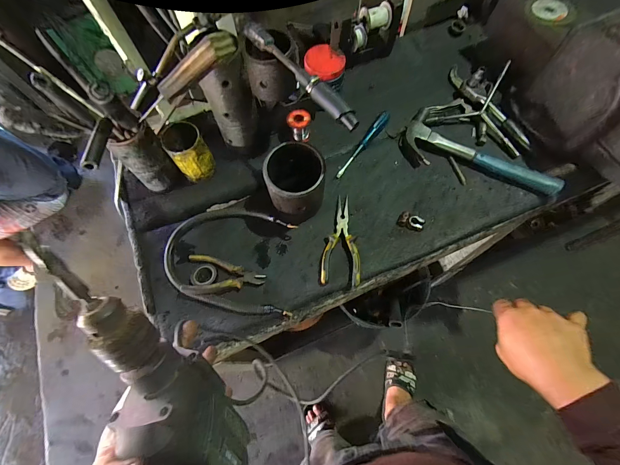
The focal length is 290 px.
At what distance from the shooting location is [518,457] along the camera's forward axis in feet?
3.429

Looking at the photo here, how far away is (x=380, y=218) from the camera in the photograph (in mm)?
609

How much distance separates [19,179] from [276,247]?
1350 millimetres

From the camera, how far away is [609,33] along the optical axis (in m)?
0.455

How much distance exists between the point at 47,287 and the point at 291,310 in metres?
1.336

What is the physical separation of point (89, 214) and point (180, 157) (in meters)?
1.253

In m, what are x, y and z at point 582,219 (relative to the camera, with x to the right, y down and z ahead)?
(1.059, -0.051, 1.125)

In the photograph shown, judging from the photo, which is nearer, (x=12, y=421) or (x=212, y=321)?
(x=212, y=321)

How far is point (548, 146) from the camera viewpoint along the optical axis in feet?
2.043

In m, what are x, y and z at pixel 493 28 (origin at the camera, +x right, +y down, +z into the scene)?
(0.406, -0.451, 0.642)

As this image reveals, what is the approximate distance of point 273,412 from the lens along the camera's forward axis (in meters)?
1.108

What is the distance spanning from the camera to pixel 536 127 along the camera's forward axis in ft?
2.059

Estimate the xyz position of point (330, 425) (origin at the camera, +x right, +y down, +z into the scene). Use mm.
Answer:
(75, 716, 1072)

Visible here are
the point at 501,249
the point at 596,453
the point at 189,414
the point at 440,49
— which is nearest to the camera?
the point at 189,414

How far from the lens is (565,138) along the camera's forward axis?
0.585m

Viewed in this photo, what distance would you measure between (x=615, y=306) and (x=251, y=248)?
1.703 m

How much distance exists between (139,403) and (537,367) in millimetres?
420

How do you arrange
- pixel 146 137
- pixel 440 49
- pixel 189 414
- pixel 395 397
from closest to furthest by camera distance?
pixel 189 414
pixel 146 137
pixel 440 49
pixel 395 397

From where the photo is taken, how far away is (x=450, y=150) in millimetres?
613

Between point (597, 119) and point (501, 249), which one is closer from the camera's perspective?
point (597, 119)

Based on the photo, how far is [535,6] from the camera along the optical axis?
1.871 feet

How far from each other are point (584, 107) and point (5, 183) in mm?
1887

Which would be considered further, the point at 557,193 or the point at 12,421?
the point at 12,421
